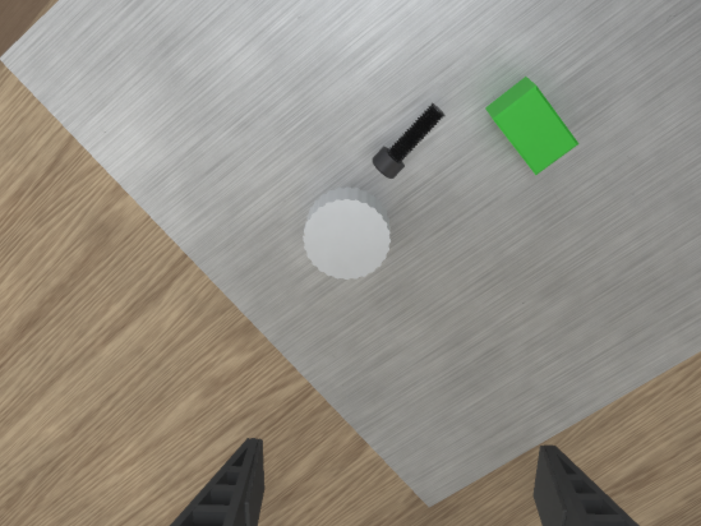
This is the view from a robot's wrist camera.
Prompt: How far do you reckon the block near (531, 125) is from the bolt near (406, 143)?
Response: Approx. 75 millimetres

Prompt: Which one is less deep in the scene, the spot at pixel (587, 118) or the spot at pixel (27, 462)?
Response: The spot at pixel (587, 118)

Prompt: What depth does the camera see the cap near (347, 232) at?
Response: Approx. 444 millimetres

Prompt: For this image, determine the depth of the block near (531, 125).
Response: Approx. 403 millimetres

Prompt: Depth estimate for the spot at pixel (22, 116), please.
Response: Approx. 445 millimetres

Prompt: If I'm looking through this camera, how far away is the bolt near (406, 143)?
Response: Approx. 429 millimetres

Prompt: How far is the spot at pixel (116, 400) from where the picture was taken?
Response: Approx. 533 millimetres

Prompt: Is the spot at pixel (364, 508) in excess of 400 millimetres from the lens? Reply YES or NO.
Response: YES

